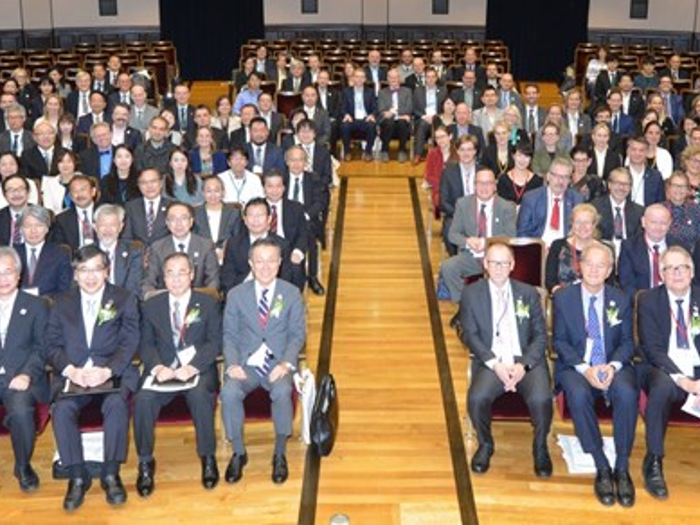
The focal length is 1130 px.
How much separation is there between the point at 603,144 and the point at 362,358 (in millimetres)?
3327

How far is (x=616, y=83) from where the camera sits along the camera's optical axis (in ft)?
47.2

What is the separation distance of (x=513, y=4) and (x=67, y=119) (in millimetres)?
12859

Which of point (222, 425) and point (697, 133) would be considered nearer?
point (222, 425)

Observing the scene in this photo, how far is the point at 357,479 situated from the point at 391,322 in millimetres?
2176

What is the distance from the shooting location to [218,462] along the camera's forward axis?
18.0 ft

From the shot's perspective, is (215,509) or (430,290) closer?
(215,509)

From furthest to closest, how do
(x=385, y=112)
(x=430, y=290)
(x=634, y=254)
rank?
1. (x=385, y=112)
2. (x=430, y=290)
3. (x=634, y=254)

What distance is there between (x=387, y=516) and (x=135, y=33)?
60.8 ft

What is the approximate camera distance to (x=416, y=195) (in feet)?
35.9

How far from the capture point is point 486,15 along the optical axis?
21.3m

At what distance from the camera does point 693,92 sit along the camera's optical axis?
13.3 metres

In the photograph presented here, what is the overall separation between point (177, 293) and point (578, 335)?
6.27ft

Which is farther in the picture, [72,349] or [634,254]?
[634,254]

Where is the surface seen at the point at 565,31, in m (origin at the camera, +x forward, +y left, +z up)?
(20.53, -3.96, 4.24)

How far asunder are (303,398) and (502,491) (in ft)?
3.37

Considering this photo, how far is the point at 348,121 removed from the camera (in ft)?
40.7

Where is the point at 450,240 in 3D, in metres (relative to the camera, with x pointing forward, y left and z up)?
(7.54, -0.68, 0.15)

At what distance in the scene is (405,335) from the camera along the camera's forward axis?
7.11 m

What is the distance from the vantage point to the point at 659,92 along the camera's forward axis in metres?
12.1

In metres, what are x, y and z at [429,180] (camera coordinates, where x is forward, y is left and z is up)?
(9.56, -0.67, 0.70)

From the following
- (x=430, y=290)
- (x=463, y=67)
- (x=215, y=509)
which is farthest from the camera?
(x=463, y=67)

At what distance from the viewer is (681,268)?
5178mm
